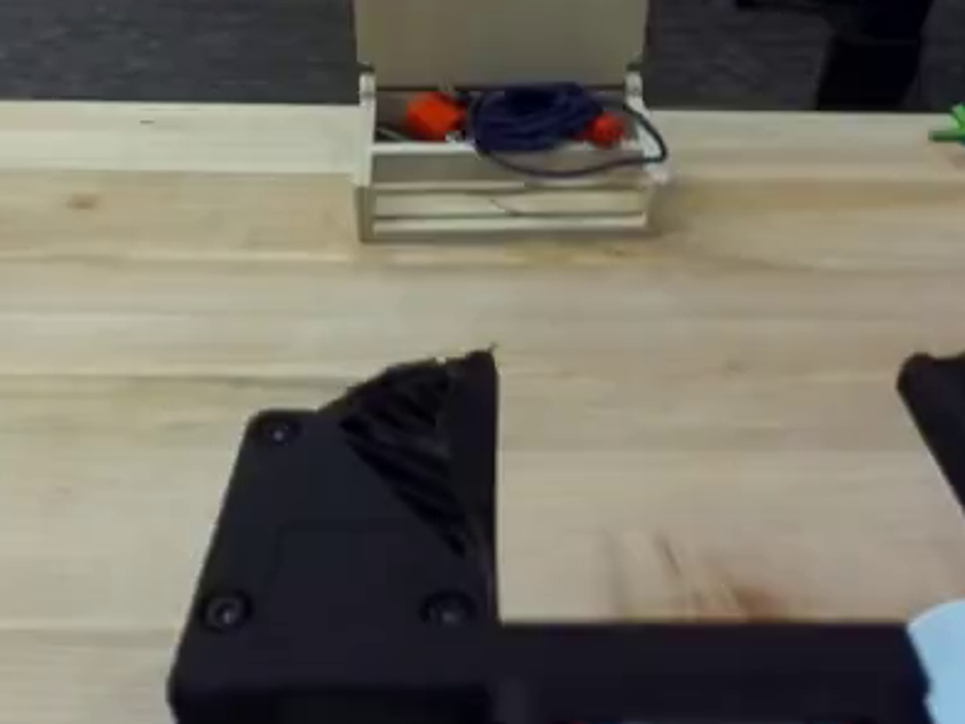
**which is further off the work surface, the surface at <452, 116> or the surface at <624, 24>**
The surface at <624, 24>.

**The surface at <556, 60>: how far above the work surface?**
6.2 cm.

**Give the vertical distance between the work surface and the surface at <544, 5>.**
9.8 cm.

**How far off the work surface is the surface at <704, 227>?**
0.0 cm.

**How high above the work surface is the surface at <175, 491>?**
0.0 cm.

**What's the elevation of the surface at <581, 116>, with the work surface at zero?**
5.5 cm.

